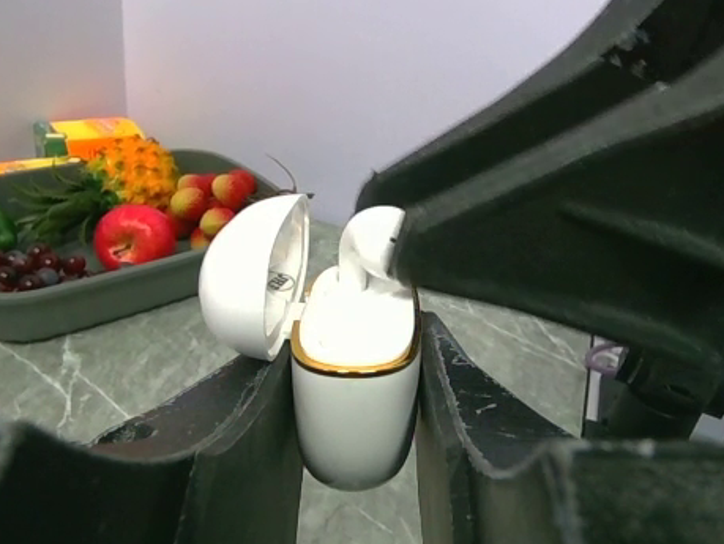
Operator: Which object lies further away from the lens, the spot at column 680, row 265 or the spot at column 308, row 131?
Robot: That would be the spot at column 308, row 131.
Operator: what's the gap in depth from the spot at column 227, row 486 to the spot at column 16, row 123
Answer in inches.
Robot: Estimated 28.1 inches.
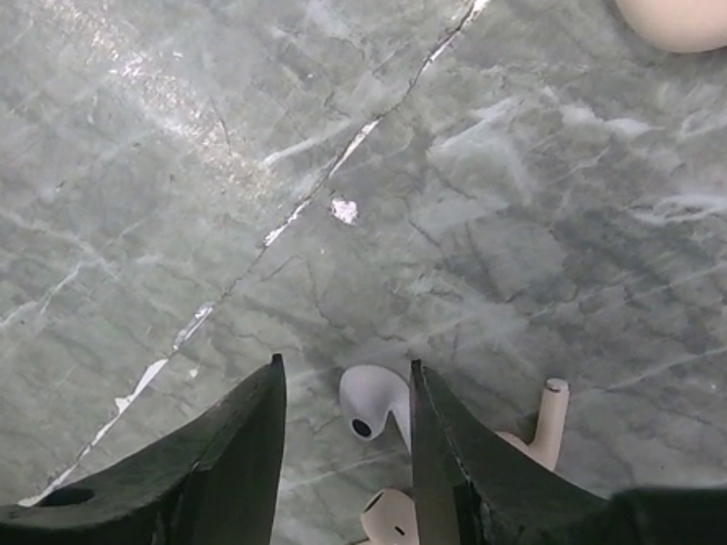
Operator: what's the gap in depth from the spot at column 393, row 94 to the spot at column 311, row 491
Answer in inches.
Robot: Estimated 1.2 inches.
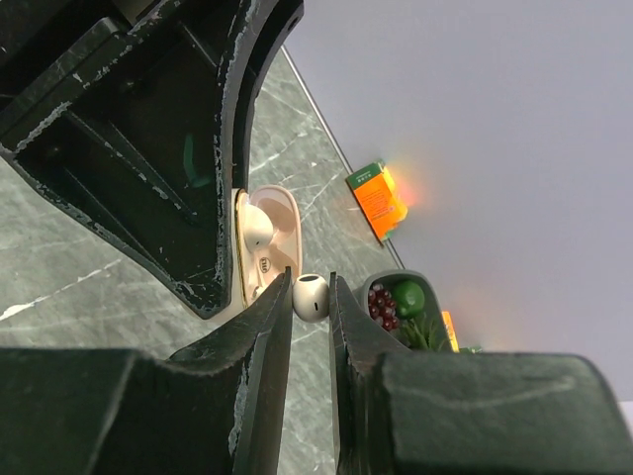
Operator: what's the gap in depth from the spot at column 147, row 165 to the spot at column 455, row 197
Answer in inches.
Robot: Estimated 24.7 inches.
